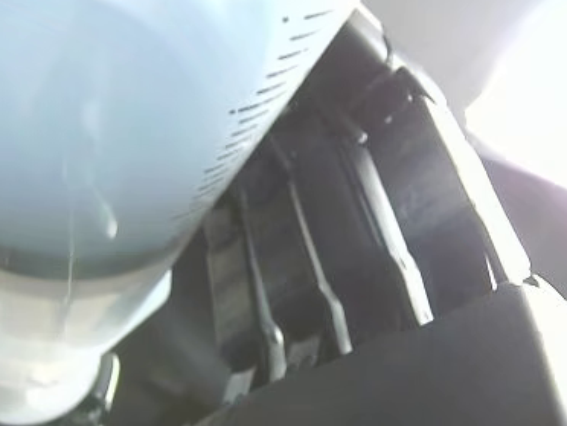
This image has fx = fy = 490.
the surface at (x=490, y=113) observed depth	52.5 cm
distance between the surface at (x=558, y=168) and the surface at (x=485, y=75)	15.4 cm
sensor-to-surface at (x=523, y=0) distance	43.1 cm
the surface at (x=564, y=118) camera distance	50.6 cm
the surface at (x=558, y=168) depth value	55.9 cm
